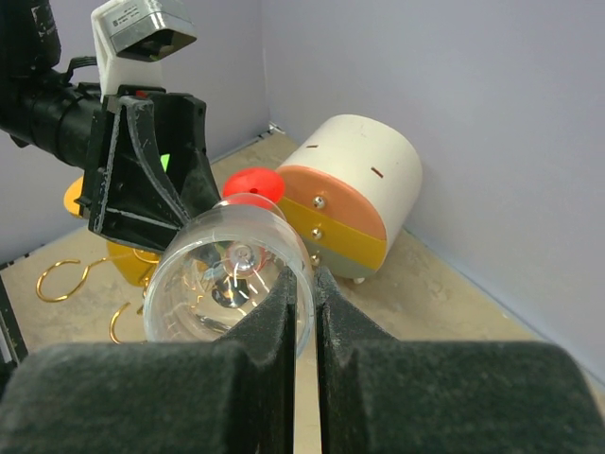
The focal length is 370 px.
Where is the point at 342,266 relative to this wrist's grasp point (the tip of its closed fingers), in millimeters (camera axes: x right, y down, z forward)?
(62, 46, 518)

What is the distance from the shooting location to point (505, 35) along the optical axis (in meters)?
0.475

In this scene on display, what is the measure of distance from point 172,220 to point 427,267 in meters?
0.596

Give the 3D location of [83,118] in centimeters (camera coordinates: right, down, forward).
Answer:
(-16.1, -8.1, 26.3)

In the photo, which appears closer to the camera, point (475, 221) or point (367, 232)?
point (367, 232)

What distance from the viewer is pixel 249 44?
0.854m

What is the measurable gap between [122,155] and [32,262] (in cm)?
68.3

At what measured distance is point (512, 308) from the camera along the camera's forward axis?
2.253 feet

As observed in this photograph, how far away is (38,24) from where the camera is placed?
0.237 m

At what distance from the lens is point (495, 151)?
56.7 centimetres

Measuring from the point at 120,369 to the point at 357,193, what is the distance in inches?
20.11

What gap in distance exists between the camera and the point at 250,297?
166 mm

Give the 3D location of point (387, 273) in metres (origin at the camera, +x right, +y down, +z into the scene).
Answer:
(0.155, 0.083, 0.736)

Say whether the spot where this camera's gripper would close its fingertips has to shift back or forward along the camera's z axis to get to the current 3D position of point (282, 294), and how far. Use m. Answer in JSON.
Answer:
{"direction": "back", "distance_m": 0.038}

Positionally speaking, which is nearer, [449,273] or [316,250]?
[316,250]

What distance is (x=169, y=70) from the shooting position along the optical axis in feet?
2.516

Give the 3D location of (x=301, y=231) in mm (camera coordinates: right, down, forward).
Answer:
(-14, -1, 656)

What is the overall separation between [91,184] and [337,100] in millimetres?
624

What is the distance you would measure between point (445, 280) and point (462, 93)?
351 mm

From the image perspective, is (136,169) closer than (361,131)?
Yes

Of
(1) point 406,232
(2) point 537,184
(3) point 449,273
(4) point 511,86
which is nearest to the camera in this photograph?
(4) point 511,86

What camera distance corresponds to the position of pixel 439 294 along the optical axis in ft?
2.322

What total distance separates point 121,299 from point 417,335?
1.816ft

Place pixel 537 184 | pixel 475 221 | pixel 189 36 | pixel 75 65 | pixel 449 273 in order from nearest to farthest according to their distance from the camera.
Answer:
pixel 189 36, pixel 75 65, pixel 537 184, pixel 475 221, pixel 449 273

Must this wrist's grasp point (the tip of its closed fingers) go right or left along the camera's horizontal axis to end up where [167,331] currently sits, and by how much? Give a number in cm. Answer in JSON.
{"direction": "left", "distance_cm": 5.7}

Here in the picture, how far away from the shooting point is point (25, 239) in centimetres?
77.5

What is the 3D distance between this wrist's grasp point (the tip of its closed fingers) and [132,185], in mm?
168
